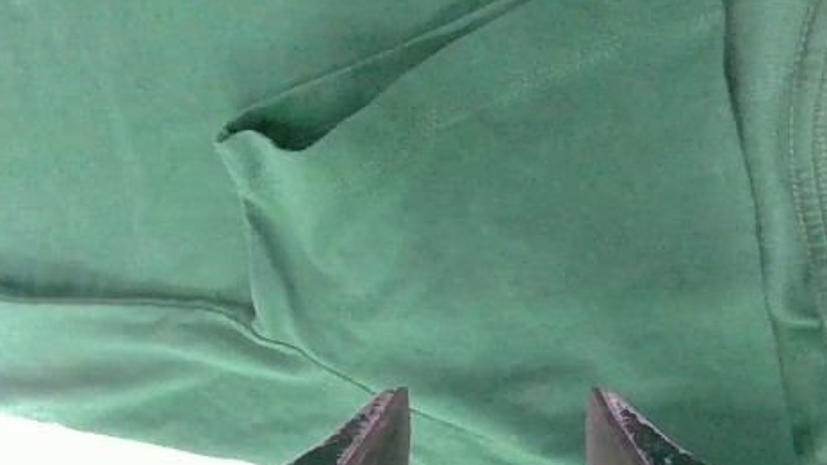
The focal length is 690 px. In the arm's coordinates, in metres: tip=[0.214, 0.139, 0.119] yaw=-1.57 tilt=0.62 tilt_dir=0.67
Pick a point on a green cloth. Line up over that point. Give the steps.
Green cloth: pixel (277, 159)
Where the gripper would land: (627, 252)
Gap right in the picture ≈ -0.121 m
Gap up in the picture ≈ 0.026 m
Picture right, in the arm's axes = (cos(yaw), sin(yaw)) = (cos(-1.57), sin(-1.57)) = (0.001, -1.000)
Picture up, in the arm's axes = (-sin(yaw), cos(yaw)) = (1.000, 0.001)
Move = gap right × picture right + gap up × picture up = -0.121 × (0.001, -1.000) + 0.026 × (1.000, 0.001) = (0.026, 0.121) m
New position = tip + move = (0.214, 0.139) + (0.026, 0.121) = (0.240, 0.260) m
Length of the move = √(0.026² + 0.121²) = 0.124 m
Lined up before moving (within 0.02 m)? 0.124 ≥ 0.02, so no
